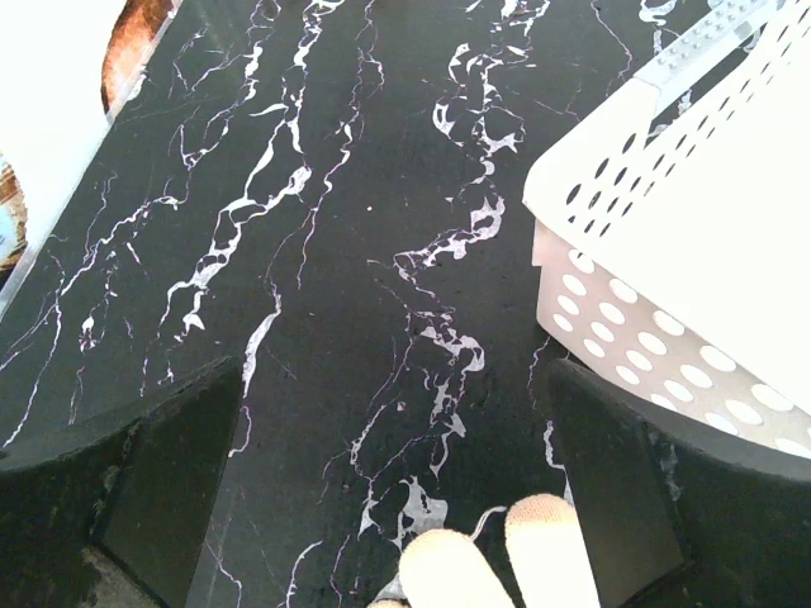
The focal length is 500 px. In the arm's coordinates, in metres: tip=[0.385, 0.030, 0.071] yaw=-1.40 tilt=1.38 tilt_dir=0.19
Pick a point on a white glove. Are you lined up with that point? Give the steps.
White glove: at (446, 573)
Spot straight below the gripper: (411, 428)
Error right in the picture ≈ 0.012 m
Error up in the picture ≈ -0.053 m
Picture right, in the arm's axes = (cos(yaw), sin(yaw)) = (cos(-1.40), sin(-1.40)) = (0.170, -0.985)
Picture up, in the arm's axes = (-sin(yaw), cos(yaw)) = (0.985, 0.170)
Move = error right × picture right + error up × picture up = 0.012 × (0.170, -0.985) + (-0.053) × (0.985, 0.170) = (-0.050, -0.021) m
New position = tip + move = (0.385, 0.030) + (-0.050, -0.021) = (0.335, 0.009) m
Distance to move = √((-0.050)² + (-0.021)²) = 0.054 m
Lined up (within 0.02 m)? 0.054 ≥ 0.02, so no
